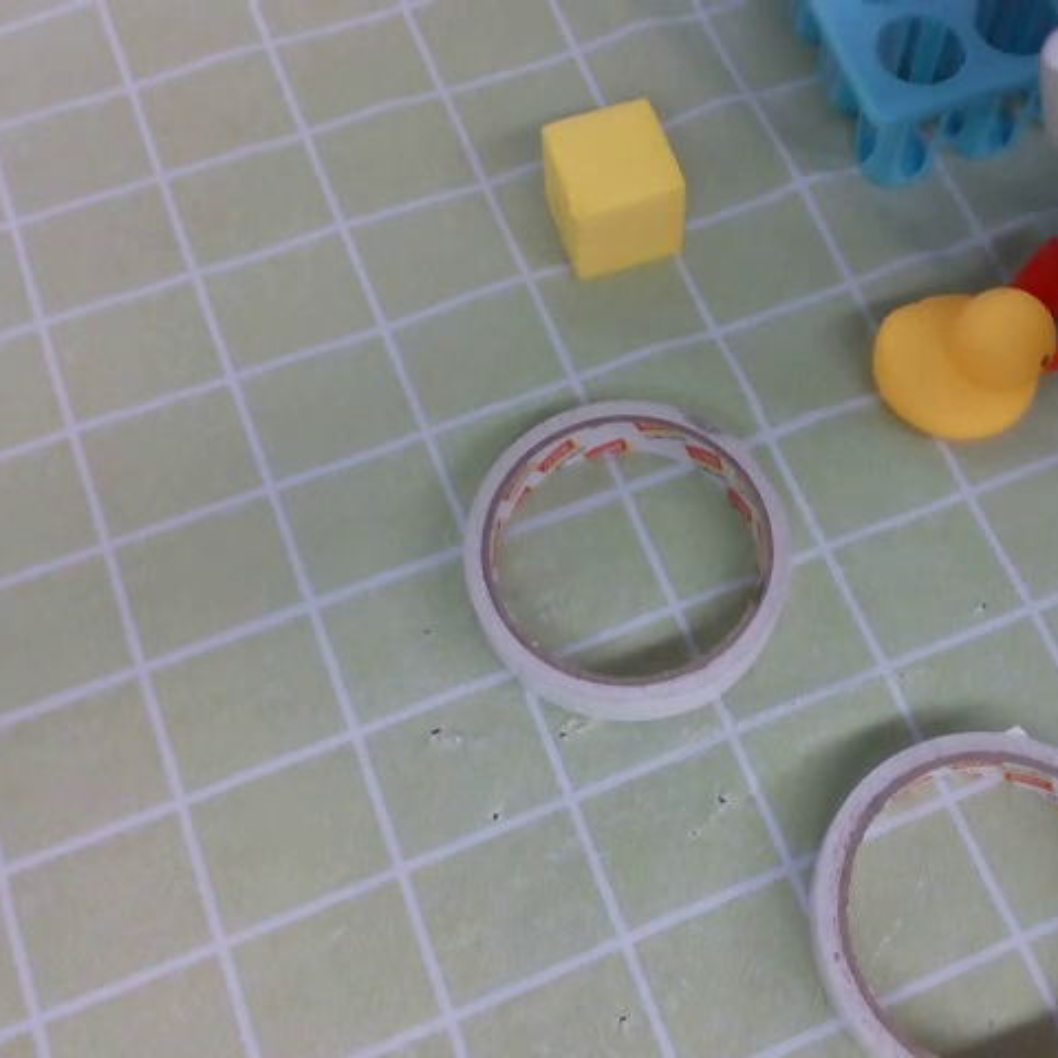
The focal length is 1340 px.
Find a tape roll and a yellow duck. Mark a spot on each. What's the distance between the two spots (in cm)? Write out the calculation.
Tape roll: pixel (613, 428), depth ~ 41.0 cm
Yellow duck: pixel (962, 362), depth ~ 40.6 cm
Gap in the image plane ~ 10.7 cm
Depth gap = 41.0 - 40.6 = 0.4 cm
Total distance = sqrt(gap in the image plane**2 + depth gap**2) = sqrt(10.7**2 + 0.4**2) = 10.7 cm
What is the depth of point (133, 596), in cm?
39.7
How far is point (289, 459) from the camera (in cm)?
41.7
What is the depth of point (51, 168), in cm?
46.1
